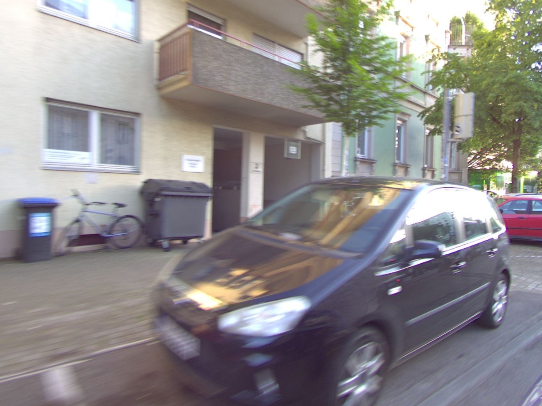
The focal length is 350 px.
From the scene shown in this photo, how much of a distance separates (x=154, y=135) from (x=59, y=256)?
10.2 ft

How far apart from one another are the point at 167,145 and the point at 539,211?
1036 centimetres

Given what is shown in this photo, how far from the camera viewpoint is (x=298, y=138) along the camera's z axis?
1175 cm

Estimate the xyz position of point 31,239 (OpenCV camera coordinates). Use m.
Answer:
(-4.00, 0.58, 5.93)

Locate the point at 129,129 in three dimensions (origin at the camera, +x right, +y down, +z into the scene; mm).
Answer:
(-3212, -1613, 8011)

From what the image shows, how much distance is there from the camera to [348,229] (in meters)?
4.27

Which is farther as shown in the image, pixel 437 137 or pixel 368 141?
pixel 437 137

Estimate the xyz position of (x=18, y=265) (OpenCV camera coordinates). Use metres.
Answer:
(-4.02, 0.97, 5.65)

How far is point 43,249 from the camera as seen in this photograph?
6073 millimetres

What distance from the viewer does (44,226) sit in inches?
238

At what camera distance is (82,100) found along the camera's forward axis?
22.8 ft

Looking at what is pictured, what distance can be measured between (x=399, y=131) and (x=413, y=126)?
0.76 metres

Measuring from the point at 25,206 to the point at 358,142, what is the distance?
1140 centimetres

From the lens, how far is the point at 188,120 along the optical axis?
8.62 meters

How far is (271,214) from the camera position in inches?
144

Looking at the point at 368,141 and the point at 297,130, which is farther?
the point at 368,141

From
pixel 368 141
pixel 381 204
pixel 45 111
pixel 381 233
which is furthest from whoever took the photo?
pixel 368 141

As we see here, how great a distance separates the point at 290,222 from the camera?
3.40 meters

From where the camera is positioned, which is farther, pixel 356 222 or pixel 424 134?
pixel 424 134

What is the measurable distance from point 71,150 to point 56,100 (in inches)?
37.1

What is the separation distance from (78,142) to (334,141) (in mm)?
8448

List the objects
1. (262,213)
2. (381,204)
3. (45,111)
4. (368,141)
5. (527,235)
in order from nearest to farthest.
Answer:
(381,204)
(262,213)
(45,111)
(527,235)
(368,141)

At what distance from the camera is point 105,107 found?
24.0 feet
